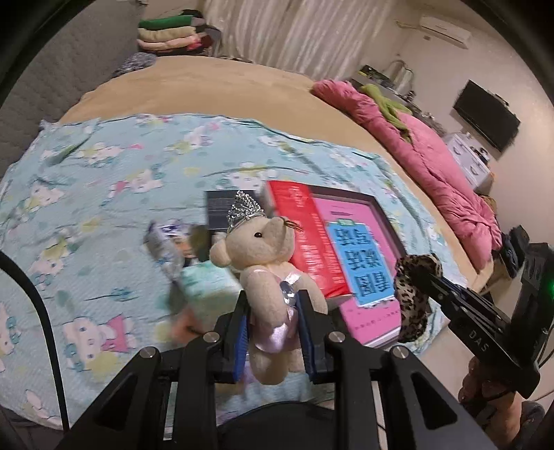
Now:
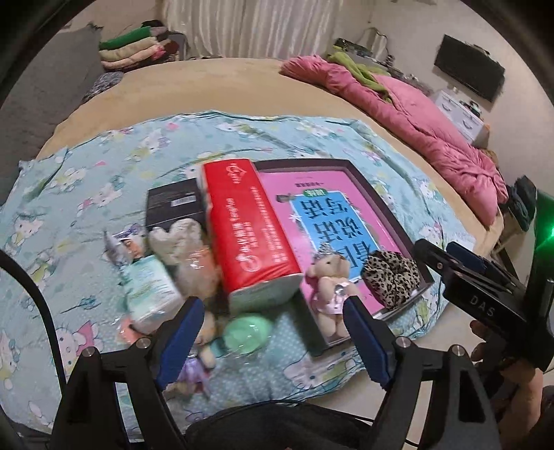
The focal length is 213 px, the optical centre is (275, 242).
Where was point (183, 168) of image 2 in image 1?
[227, 173]
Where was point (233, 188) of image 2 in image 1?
[297, 210]
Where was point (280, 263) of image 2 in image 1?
[339, 284]
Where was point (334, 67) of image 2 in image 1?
[364, 99]
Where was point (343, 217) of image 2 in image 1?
[367, 248]
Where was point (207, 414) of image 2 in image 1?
[240, 413]
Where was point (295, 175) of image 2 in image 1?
[331, 203]
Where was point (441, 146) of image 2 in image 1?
[450, 193]
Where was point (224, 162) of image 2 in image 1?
[286, 183]
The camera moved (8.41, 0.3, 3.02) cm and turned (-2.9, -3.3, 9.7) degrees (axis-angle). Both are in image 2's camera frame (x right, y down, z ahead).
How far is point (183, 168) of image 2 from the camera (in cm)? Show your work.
Same point in image 1: (227, 173)
Lens distortion: too large to triangulate
Estimated depth: about 37.1 cm
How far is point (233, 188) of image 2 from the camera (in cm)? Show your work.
Same point in image 1: (297, 210)
Lens distortion: small
Corrected for the turn = (297, 210) rotated by (2.9, 3.3, -9.7) degrees = (303, 194)
Parallax in x = 303 - 233 = 70 px
Pixels from centre = 303 - 275 = 28 px
Depth = (focal length * move right - pixels from centre * move ahead) / parallax = (213 * 8.41 - 28 * 3.02) / 70 = (1791.33 - 84.56) / 70 = 1706.77 / 70 = 24.4 cm
